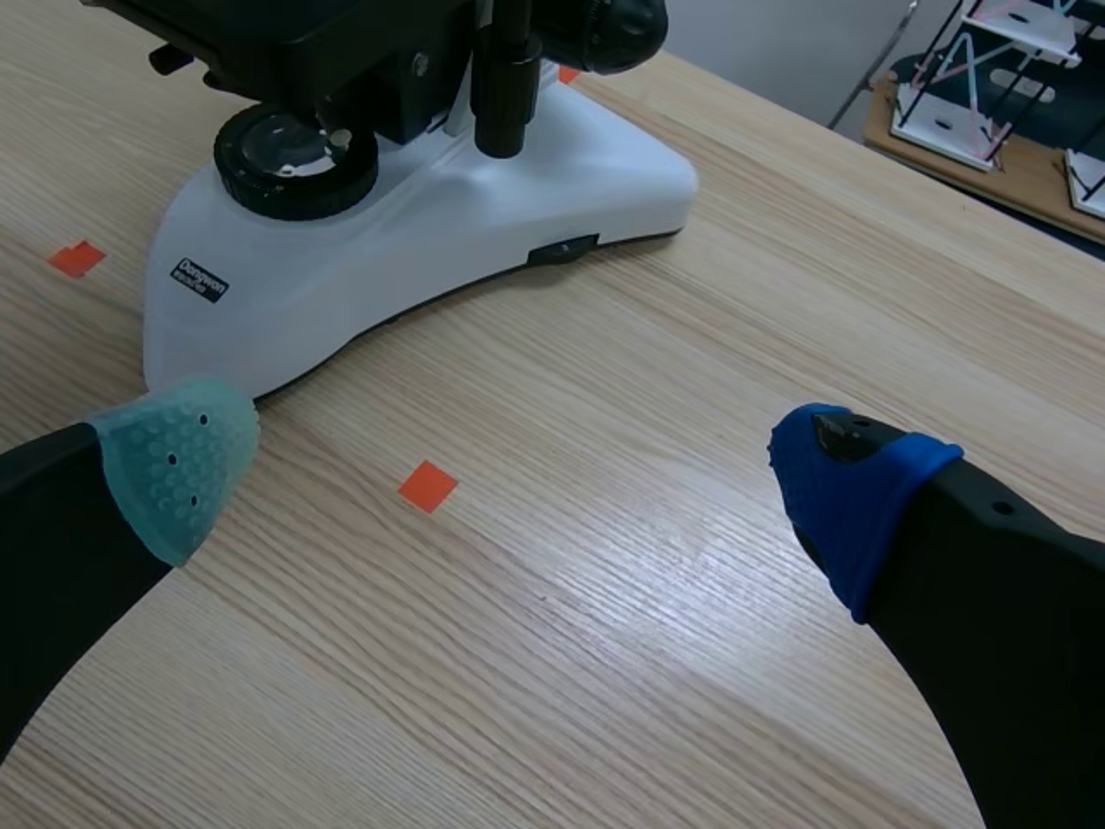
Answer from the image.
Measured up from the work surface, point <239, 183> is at 84 mm.
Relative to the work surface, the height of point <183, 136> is 0 mm.
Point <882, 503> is 208 mm above the work surface.
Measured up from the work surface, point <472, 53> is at 124 mm.
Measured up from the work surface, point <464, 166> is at 65 mm.
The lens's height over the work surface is 284 mm.
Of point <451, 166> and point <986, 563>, point <986, 563> is higher.
